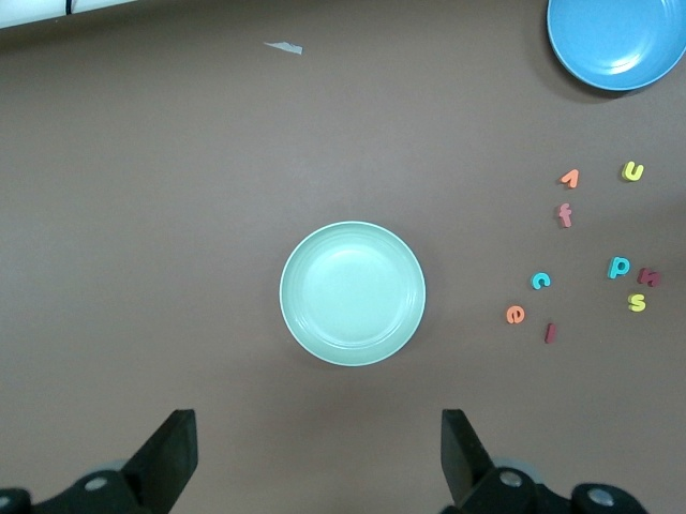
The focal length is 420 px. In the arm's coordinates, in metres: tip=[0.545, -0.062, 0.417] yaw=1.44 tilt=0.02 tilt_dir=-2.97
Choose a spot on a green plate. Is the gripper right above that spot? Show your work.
Green plate: pixel (354, 289)
Going straight down, the gripper lands at: (341, 285)
Error right in the picture ≈ 0.018 m
Error up in the picture ≈ -0.006 m
Picture right, in the arm's axes = (cos(yaw), sin(yaw)) = (cos(1.44), sin(1.44)) = (0.130, 0.991)
Picture up, in the arm's axes = (-sin(yaw), cos(yaw)) = (-0.991, 0.130)
Move = error right × picture right + error up × picture up = 0.018 × (0.130, 0.991) + (-0.006) × (-0.991, 0.130) = (0.008, 0.017) m
Target = tip + move = (0.545, -0.062) + (0.008, 0.017) = (0.553, -0.045) m
Length of the move = √(0.008² + 0.017²) = 0.019 m
Lined up (within 0.02 m)? 0.019 < 0.02, so yes
